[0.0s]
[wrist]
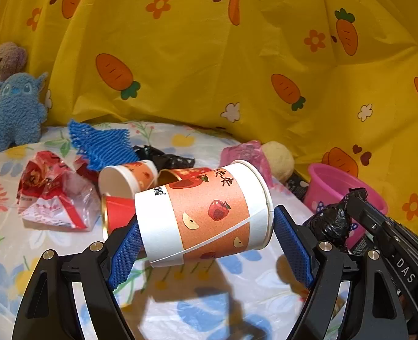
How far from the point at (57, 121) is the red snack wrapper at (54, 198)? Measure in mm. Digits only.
314
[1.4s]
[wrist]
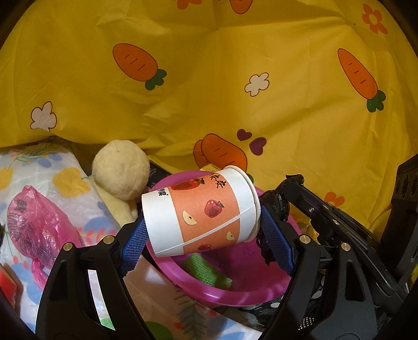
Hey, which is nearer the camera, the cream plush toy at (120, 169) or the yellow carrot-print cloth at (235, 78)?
cream plush toy
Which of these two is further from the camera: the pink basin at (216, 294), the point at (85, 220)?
point at (85, 220)
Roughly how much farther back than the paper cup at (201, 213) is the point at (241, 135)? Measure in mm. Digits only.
273
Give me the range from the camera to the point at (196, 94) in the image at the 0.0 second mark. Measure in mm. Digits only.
462
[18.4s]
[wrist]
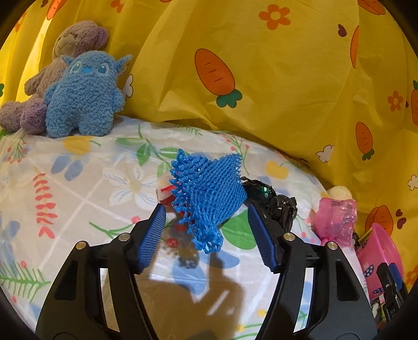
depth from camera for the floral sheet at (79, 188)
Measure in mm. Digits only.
171
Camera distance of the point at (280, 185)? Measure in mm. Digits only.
331
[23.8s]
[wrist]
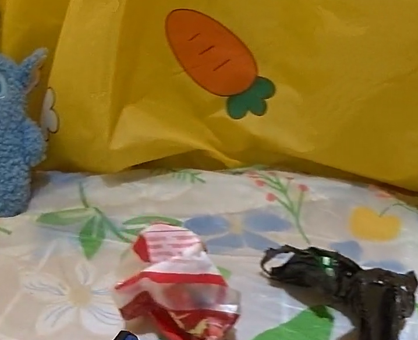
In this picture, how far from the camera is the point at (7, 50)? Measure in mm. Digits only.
399
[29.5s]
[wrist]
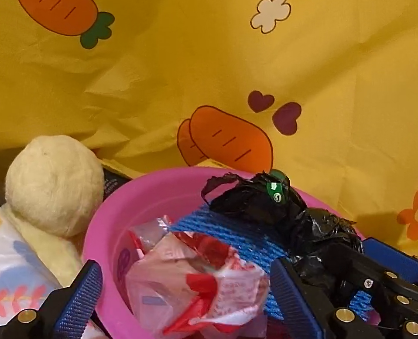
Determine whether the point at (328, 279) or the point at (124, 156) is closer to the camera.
point at (328, 279)
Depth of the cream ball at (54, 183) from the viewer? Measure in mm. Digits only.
271
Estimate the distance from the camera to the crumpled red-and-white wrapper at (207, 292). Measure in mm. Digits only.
134
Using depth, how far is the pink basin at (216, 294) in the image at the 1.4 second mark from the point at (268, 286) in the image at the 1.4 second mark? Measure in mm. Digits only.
61
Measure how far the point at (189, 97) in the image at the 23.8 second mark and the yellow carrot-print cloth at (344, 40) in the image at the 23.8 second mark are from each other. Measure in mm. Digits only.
197
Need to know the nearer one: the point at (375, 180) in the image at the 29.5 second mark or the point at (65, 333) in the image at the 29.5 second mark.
point at (65, 333) in the image at the 29.5 second mark
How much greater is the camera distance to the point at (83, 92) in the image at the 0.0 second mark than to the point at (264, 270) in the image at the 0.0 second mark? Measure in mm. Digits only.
159
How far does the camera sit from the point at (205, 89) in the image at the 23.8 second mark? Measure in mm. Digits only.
445
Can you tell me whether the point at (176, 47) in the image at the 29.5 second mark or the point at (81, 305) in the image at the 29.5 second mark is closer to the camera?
point at (81, 305) in the image at the 29.5 second mark
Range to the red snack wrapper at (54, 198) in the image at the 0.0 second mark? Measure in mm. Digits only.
188
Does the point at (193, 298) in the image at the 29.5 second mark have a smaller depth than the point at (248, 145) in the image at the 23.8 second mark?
Yes
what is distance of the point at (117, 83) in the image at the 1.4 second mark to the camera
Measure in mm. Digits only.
308
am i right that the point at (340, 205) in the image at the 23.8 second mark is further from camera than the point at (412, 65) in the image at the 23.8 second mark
Yes
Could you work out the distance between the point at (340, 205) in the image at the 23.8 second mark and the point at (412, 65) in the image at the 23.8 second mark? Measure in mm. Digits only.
187
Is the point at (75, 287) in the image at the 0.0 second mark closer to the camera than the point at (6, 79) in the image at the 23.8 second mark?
Yes
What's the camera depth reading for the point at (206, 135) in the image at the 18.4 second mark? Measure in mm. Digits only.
371
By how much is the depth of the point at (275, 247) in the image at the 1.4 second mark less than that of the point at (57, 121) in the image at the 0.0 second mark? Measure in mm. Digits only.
286
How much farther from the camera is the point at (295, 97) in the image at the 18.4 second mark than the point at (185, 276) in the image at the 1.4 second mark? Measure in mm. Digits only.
176
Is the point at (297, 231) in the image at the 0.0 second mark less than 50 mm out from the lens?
No
